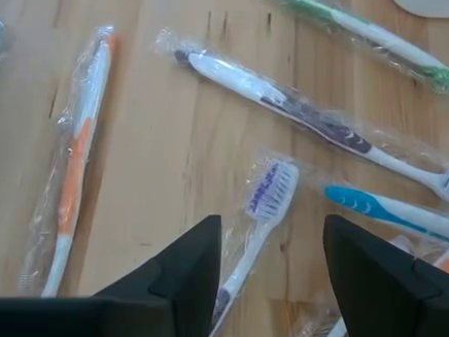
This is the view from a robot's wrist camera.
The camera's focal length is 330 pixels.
Suppose a robot must pull the longer white brush at (330, 130), not push it, so it ends up further off-centre in the image. Which side of the longer white brush at (330, 130) should the gripper hold, left or right?
right
If the image were displayed upside down on a monitor, which of the longer white brush at (330, 130) or the purple-bristled brush at (272, 194) would a viewer see further down the screen?
the longer white brush
Printing this photo line by line beginning at the top, would the purple-bristled brush at (272, 194) start printing earlier than the longer white brush at (330, 130)?
no
